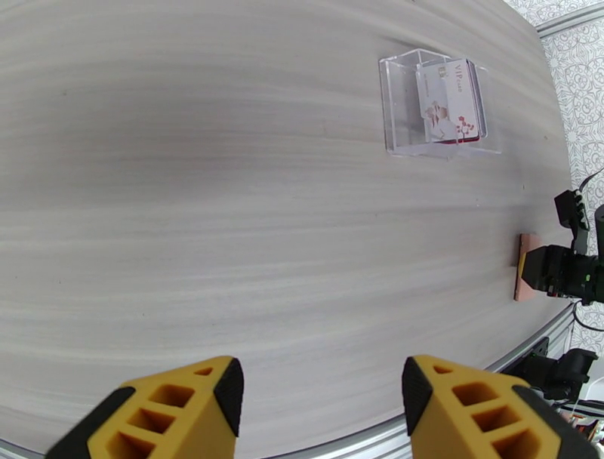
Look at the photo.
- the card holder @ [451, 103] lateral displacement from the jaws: 14.3 centimeters right
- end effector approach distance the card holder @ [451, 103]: 25.1 centimeters
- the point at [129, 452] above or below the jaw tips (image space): below
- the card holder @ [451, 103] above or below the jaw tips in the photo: above
